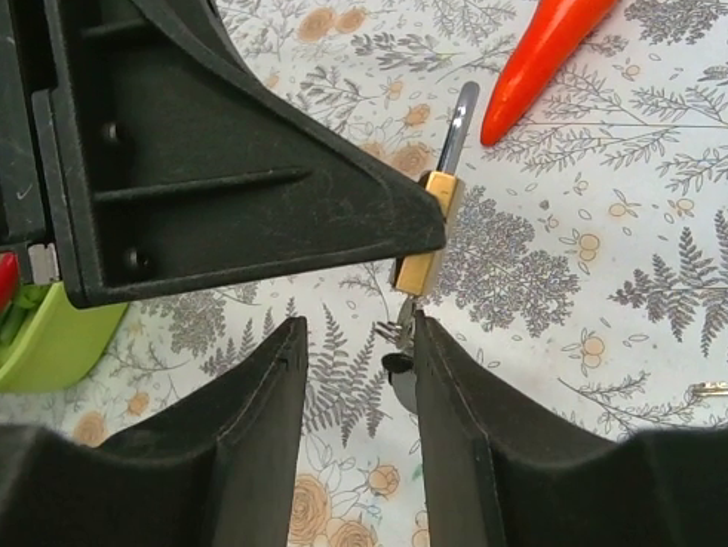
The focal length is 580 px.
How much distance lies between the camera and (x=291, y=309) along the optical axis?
0.412 m

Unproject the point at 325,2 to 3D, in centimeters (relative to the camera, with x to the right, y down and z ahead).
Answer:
(-3.6, -25.4, 53.6)

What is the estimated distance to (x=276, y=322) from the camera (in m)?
0.414

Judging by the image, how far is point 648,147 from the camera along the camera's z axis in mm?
329

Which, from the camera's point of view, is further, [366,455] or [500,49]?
[500,49]

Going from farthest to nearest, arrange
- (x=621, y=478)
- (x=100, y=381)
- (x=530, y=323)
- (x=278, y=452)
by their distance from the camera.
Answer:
(x=100, y=381)
(x=530, y=323)
(x=278, y=452)
(x=621, y=478)

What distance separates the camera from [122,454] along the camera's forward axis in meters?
0.067

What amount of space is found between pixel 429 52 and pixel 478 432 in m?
0.415

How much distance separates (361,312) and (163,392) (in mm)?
172

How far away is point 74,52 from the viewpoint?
12.6cm

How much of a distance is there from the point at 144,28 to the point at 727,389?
27.9 cm

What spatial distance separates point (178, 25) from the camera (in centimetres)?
12.8

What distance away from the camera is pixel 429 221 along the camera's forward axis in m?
0.137

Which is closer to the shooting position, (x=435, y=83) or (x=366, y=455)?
(x=366, y=455)

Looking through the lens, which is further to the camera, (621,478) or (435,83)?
(435,83)

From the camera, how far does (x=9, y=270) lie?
51.4cm

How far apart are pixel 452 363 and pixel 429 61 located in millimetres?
378

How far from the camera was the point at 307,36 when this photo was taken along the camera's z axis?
1.734 feet

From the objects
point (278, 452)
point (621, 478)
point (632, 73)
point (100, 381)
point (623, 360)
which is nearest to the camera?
point (621, 478)

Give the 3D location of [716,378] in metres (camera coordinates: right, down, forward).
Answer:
(0.165, 0.049, 0.270)

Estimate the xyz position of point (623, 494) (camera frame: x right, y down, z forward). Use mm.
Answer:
(16, 14, 37)

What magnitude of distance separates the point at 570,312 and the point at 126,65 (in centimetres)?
25.5

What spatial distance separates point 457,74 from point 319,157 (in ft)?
1.041
